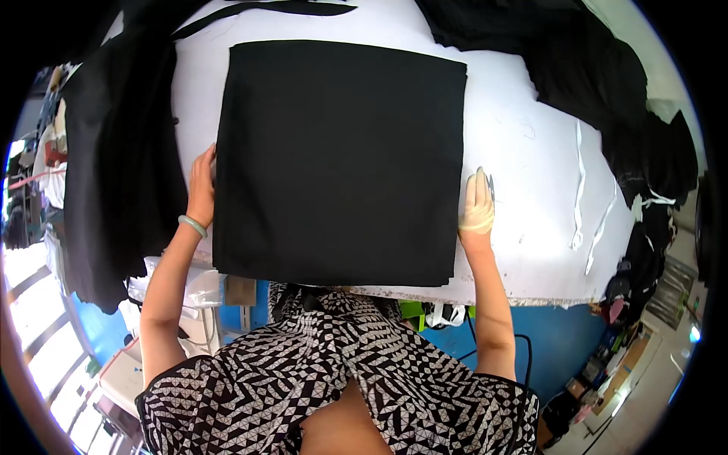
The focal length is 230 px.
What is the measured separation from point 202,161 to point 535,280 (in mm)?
951

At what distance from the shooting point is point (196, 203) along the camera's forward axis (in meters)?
0.35

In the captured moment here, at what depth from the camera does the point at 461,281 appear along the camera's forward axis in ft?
1.80

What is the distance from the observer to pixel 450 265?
0.46 metres

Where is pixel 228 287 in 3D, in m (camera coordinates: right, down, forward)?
(-0.794, 0.350, 1.240)

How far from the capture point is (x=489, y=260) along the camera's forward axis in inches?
16.26

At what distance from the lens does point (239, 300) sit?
1324mm

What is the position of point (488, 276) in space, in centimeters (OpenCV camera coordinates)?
(24.7, 8.8, 38.7)

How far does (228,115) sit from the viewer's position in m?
0.35

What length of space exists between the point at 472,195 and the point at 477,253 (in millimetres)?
112

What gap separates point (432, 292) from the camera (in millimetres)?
547

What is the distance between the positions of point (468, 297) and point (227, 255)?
1.952ft

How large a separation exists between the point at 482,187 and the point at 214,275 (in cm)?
68.8

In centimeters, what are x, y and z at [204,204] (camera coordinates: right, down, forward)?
(-27.8, -4.7, 35.5)

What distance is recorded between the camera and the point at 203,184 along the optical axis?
347 mm

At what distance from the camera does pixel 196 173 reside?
347mm
